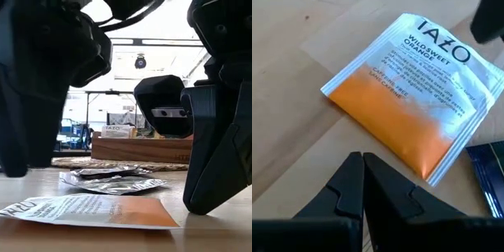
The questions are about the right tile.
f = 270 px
(1) Would you say the orange sachet seen at (x=418, y=92) is wider than 2.5 cm?
1: No
2: Yes
Solution: 2
(2) Need depth of the orange sachet seen at (x=418, y=92) from the camera.
1: 11.9 cm
2: 8.3 cm
Solution: 1
